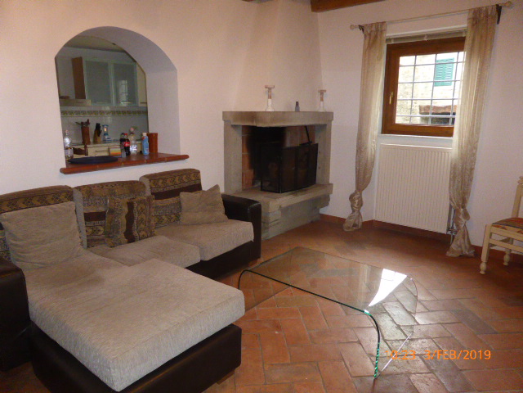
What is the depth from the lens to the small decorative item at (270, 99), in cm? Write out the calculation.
Edge pixels: (269, 85), (269, 111)
True size across the view ≈ 27.1 cm
Apparent size = 111 − 85 = 26 px
Focal length ≈ 380 px
Depth = focal length × true size / apparent size = 380 × 27.1 / 26 = 396.1 cm
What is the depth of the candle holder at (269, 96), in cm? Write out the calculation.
Edge pixels: (269, 84), (269, 111)
True size across the view ≈ 27.3 cm
Apparent size = 111 − 84 = 27 px
Depth = focal length × true size / apparent size = 380 × 27.3 / 27 = 384.2 cm
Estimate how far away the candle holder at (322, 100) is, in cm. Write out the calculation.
Edge pixels: (322, 88), (322, 111)
True size across the view ≈ 27.7 cm
Apparent size = 111 − 88 = 23 px
Depth = focal length × true size / apparent size = 380 × 27.7 / 23 = 457.7 cm
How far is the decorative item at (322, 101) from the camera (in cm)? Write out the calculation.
Edge pixels: (322, 89), (322, 111)
True size across the view ≈ 27.3 cm
Apparent size = 111 − 89 = 22 px
Depth = focal length × true size / apparent size = 380 × 27.3 / 22 = 471.5 cm
